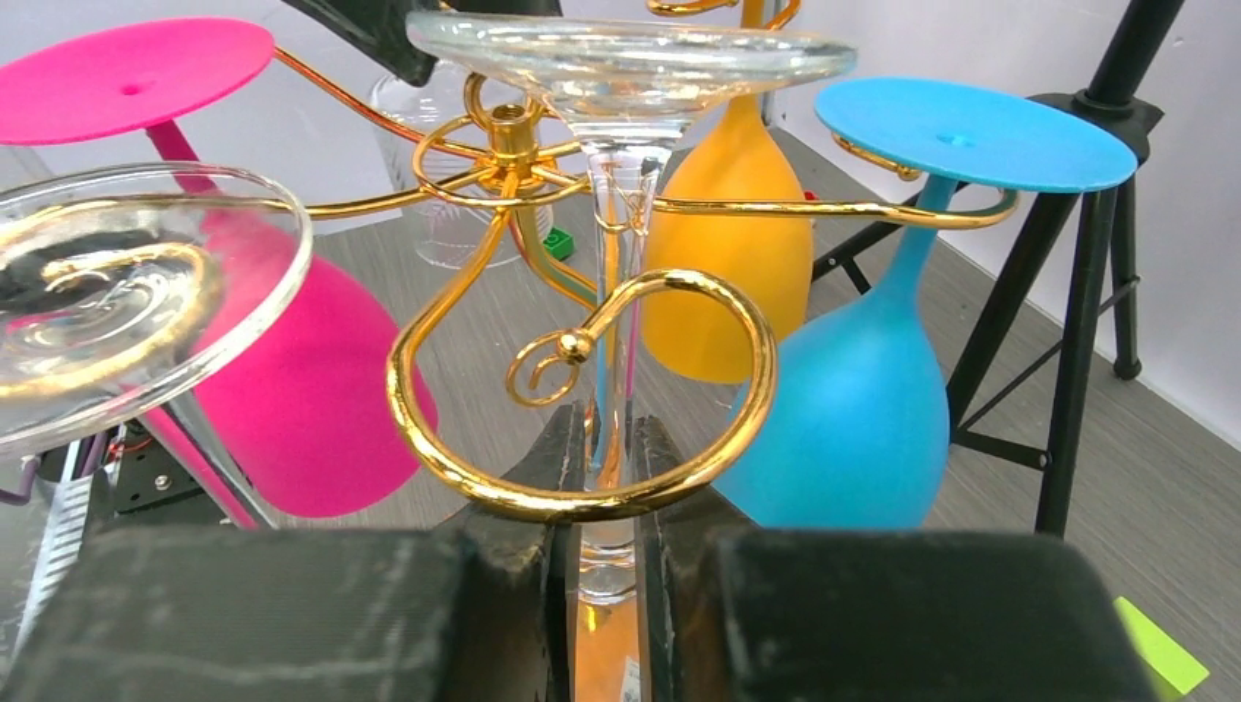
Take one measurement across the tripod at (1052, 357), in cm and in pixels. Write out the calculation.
Real size ≈ 16.7 cm
Edges: (1005, 457), (1135, 184)
Size in pixels = √((1135 - 1005)² + (457 - 184)²) = 302 px
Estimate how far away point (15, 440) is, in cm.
8.3
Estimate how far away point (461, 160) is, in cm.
18.8
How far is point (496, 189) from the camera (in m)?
0.18
